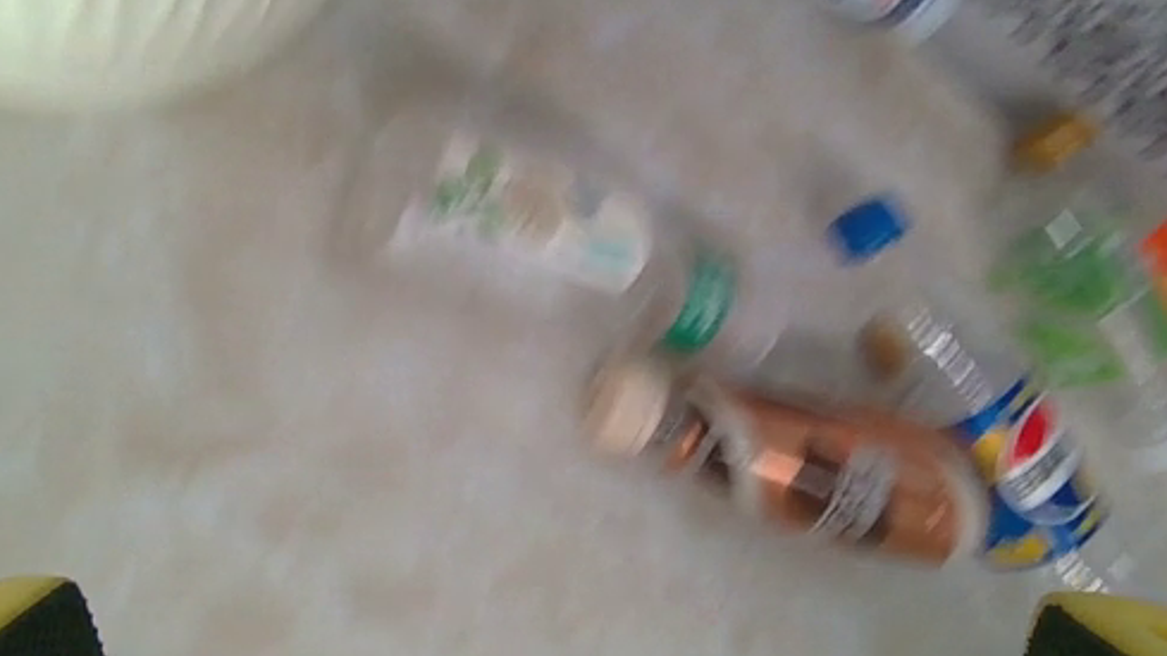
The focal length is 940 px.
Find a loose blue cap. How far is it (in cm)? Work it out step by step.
Location: (869, 223)
Opposite edges: (834, 250), (900, 206)
Size in the image = sqrt((900 - 834)^2 + (250 - 206)^2) = 79 px
Real size: about 3.3 cm
Depth = focal length * real size / size in the image = 940 * 3.3 / 79 = 39.3 cm
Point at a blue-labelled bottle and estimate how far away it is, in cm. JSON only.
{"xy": [1034, 461], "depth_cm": 39.6}
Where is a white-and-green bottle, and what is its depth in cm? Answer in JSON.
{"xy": [542, 223], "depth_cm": 29.8}
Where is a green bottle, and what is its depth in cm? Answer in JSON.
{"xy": [1067, 282], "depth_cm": 46.1}
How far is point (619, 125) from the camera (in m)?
0.397
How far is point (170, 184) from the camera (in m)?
0.302
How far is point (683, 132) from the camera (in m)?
0.414
